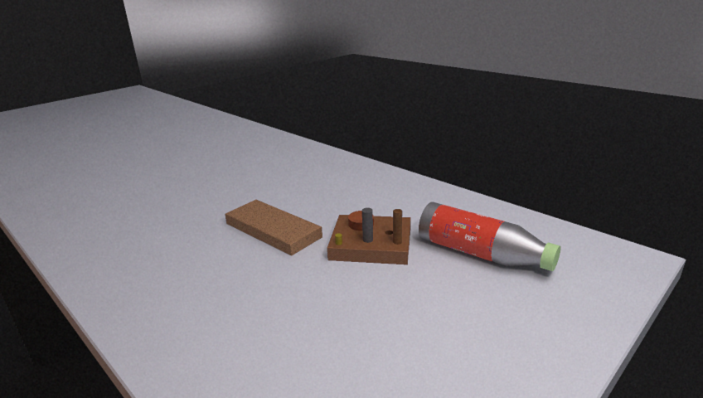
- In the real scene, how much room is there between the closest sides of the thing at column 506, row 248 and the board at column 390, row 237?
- 0.012 meters
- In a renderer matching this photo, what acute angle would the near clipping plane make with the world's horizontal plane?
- 64°
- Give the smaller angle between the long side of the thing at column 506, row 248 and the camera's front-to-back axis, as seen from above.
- 52°
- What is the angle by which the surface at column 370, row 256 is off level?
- 90°
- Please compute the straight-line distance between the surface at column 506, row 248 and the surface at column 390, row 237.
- 0.139 meters
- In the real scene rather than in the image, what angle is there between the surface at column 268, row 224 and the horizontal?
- 0°
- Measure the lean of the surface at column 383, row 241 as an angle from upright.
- 90°
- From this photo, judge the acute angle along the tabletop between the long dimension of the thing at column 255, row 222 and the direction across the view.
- 41°
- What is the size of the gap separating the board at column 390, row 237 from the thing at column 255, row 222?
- 0.018 meters
